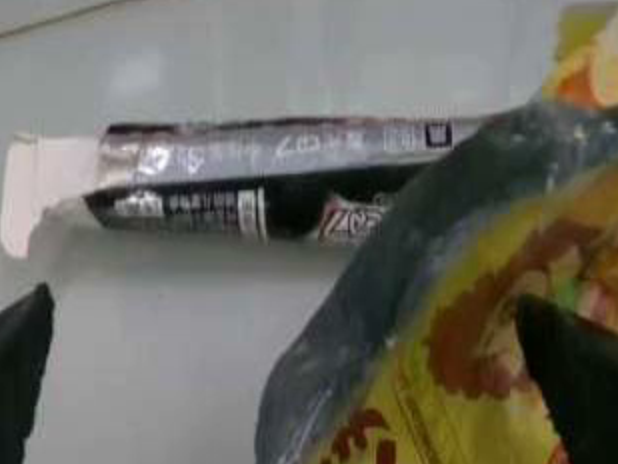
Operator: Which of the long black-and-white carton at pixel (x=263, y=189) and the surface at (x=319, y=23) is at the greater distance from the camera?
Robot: surface at (x=319, y=23)
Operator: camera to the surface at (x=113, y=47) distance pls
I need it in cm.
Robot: 29.7
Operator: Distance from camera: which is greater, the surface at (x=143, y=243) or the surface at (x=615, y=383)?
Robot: surface at (x=143, y=243)
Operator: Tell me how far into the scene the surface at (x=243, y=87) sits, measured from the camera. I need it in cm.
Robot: 26.3
